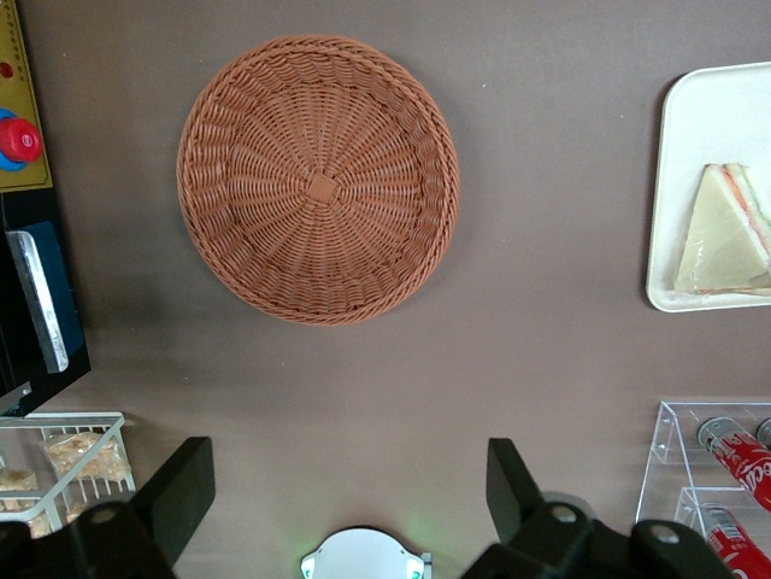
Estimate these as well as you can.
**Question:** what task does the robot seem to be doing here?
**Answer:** It looks like a food pick-and-place setup, though nothing is being held yet, so the exact task isn't clear.

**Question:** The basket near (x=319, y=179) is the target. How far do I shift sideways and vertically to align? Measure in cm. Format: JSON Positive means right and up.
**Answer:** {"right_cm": -6.2, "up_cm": 12.0}

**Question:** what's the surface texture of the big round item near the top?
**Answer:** It has a woven wicker texture with strands radiating out from the center.

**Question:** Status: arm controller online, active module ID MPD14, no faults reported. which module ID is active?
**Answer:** The active module ID is MPD14.

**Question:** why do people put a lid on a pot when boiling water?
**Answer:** The lid traps heat and steam, so the water boils faster.

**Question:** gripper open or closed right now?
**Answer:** It's open, with a wide gap between the two black fingers.

